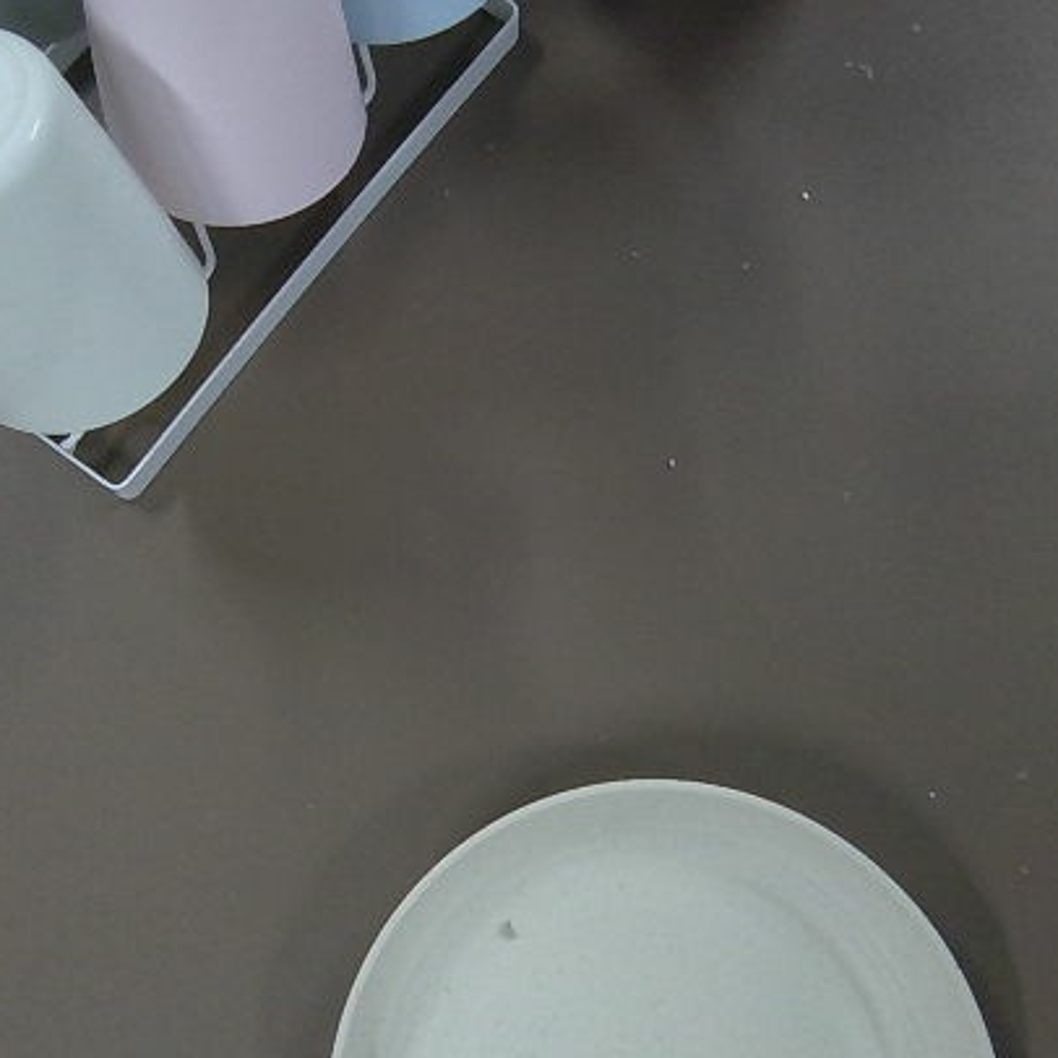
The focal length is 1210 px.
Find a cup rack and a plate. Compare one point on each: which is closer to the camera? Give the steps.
Cup rack: at (274, 259), depth: about 43.7 cm
Plate: at (657, 994), depth: about 38.4 cm
Depths: 38.4 < 43.7
Closer: plate
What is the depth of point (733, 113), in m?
0.444
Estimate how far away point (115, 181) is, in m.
0.298
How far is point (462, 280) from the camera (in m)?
0.435
